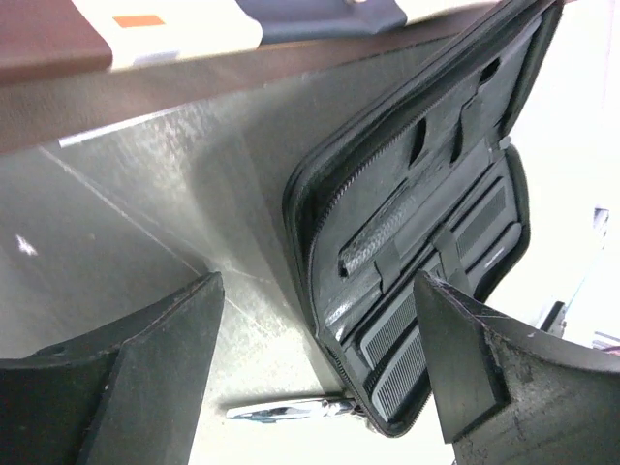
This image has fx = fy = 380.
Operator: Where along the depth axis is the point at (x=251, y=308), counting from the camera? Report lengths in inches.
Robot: Estimated at 6.6 in.
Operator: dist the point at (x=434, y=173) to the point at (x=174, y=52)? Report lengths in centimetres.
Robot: Around 15.3 cm, point to point.
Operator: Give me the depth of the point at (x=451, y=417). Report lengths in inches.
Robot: 4.2 in from the camera.
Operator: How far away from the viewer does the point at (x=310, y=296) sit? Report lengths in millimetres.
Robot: Maybe 163 mm.
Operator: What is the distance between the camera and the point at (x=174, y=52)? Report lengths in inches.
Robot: Close to 4.4 in.
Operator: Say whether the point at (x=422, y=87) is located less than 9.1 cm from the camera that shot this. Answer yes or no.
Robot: No
